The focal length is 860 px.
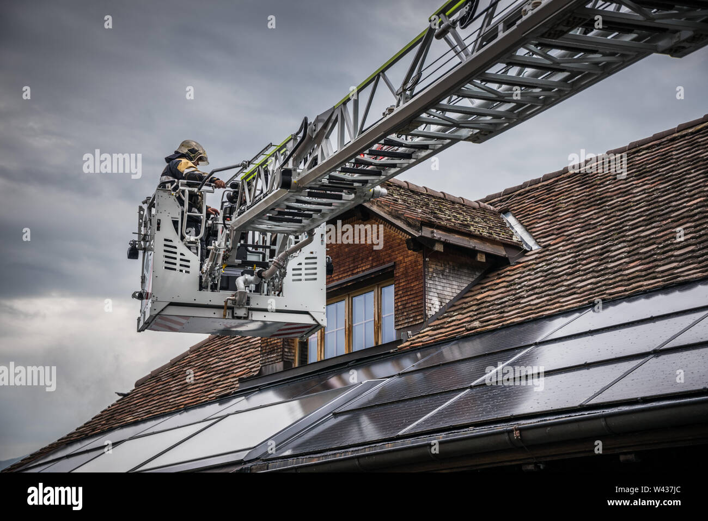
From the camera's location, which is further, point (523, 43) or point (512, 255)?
point (512, 255)

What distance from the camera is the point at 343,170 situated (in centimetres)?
1112

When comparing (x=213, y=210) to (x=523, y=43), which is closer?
(x=523, y=43)

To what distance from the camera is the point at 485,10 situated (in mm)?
7988

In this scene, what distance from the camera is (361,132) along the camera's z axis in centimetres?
1012

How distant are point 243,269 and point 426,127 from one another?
5040 mm

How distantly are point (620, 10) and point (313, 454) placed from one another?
5.47m

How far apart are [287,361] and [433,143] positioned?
22.0ft

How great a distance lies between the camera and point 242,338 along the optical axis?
60.7ft

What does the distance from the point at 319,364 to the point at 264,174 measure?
3482 mm

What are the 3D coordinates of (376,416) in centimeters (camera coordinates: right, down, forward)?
(26, 179, 989)

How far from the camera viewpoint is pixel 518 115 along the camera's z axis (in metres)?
9.30

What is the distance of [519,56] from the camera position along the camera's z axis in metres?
8.06

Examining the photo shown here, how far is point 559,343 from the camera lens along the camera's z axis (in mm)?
9547

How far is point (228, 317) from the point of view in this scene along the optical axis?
13789 millimetres

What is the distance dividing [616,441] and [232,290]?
8.32 meters

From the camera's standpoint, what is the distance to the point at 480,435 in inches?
305

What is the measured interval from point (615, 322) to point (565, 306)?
4.84ft

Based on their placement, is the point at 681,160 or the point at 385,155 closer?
the point at 385,155

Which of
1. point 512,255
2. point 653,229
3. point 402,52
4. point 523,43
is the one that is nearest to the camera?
point 523,43

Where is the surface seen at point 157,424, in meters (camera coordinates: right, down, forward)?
(-3.47, 2.91, 15.23)

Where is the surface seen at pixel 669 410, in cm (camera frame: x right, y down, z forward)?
(242, 115, 659)

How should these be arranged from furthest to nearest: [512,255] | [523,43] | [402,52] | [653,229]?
[512,255] → [653,229] → [402,52] → [523,43]
